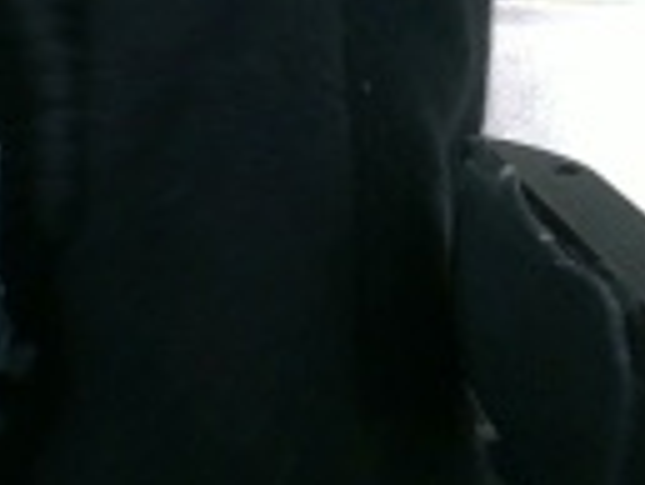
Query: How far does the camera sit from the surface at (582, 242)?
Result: approximately 3.3 inches
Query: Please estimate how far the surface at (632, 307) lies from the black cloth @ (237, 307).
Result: approximately 1.2 inches
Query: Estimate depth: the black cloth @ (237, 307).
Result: approximately 3.6 inches
